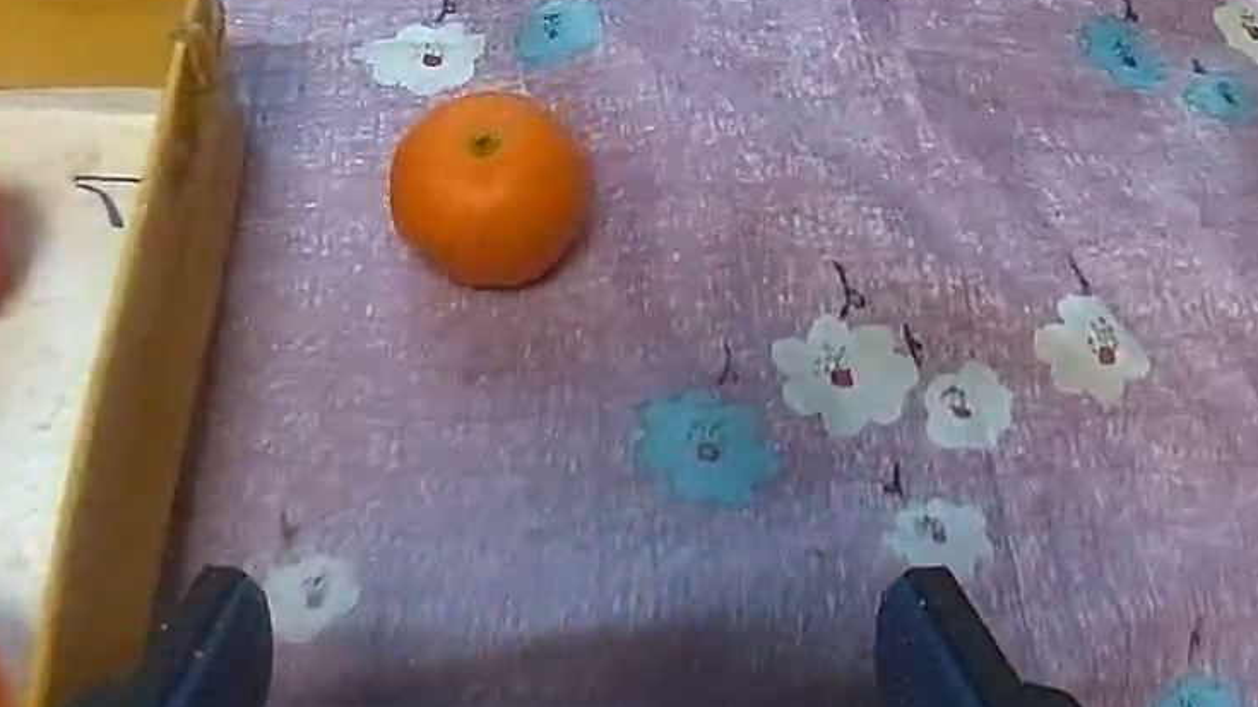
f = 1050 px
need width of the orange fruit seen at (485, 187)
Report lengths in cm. 3.5
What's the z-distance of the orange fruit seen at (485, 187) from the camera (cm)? 17.7
